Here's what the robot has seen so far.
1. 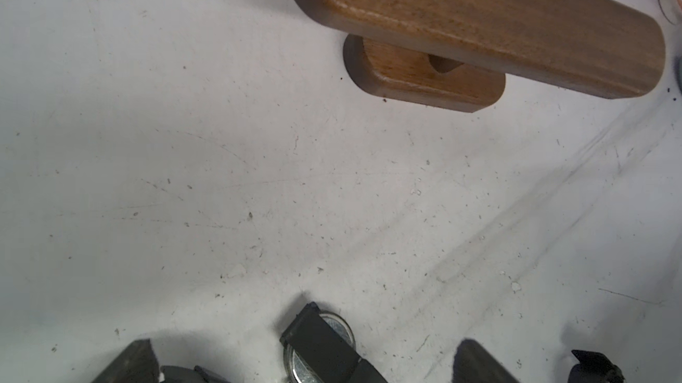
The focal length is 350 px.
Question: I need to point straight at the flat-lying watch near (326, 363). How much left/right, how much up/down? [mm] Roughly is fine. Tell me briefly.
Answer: Adjust 14 mm to the right and 74 mm down.

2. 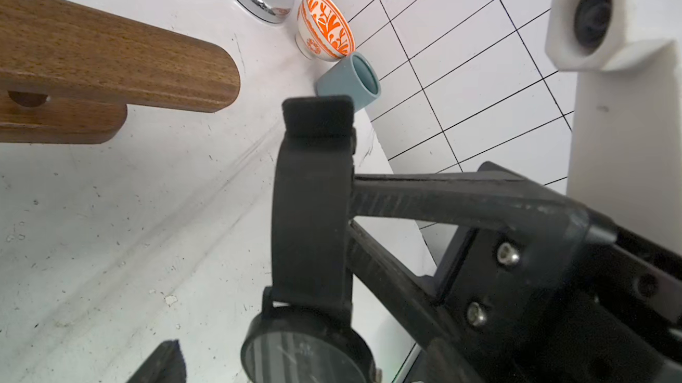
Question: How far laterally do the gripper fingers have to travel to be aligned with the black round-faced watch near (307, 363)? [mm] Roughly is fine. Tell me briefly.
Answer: 3 mm to the right.

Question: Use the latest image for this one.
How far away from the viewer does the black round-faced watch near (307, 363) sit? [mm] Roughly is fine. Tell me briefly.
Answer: That's 109 mm.

